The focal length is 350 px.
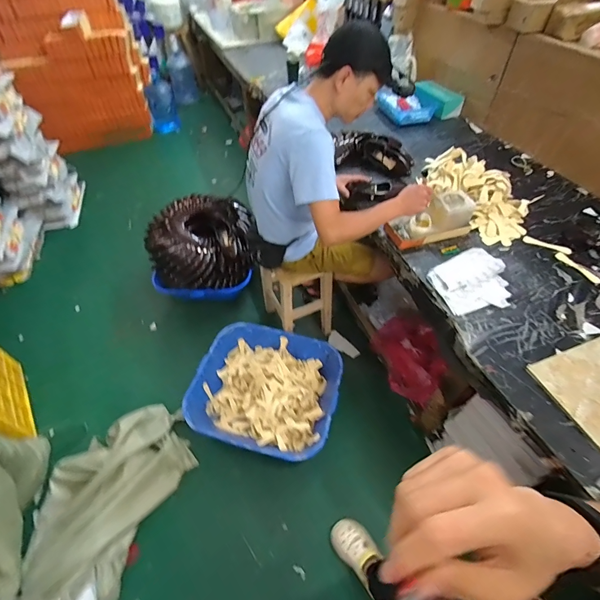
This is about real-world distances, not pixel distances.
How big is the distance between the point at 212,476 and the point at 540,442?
115.5 centimetres

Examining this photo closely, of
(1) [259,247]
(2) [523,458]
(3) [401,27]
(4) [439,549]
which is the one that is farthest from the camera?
(3) [401,27]

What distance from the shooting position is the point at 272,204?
3.787 feet

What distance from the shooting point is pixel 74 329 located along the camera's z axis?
1870 mm

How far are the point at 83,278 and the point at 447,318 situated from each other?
213.0 cm

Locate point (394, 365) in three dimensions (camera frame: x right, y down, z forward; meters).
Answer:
(0.401, 0.279, 1.477)

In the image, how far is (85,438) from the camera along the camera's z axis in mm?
1470

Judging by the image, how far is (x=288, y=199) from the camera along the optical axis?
1115mm

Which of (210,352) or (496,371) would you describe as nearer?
(496,371)

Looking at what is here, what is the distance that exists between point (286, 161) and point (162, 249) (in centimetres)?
97.2

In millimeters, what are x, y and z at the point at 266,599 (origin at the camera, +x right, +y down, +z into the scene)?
(-114, 1017, 1177)

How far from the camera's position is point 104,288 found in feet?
6.820

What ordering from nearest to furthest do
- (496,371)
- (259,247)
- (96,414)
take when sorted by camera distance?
(496,371)
(259,247)
(96,414)

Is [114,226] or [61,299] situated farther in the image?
[114,226]

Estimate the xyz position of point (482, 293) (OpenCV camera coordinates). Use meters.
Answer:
(0.536, -0.020, 1.018)

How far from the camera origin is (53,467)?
1389mm

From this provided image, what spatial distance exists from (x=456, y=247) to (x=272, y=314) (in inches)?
42.85

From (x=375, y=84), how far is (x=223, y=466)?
1.470 meters

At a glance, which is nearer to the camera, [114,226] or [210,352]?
[210,352]

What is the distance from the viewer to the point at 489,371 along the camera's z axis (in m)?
0.869

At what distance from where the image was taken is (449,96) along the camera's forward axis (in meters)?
1.839

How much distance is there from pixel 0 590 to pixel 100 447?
1.943 ft

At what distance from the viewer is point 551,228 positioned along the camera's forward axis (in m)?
1.215
